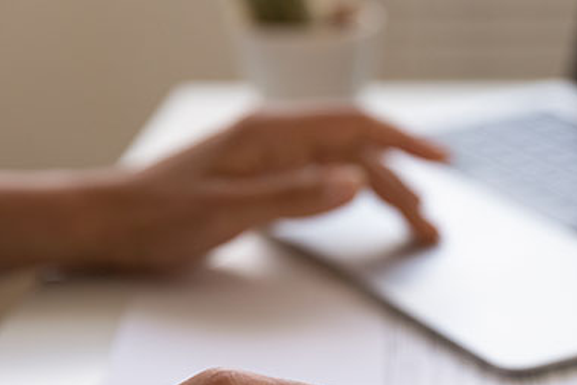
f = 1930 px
**Question:** What is the depth value of the white plant pot at (x=313, y=57) (metres)?
**Answer:** 0.985 meters or so.

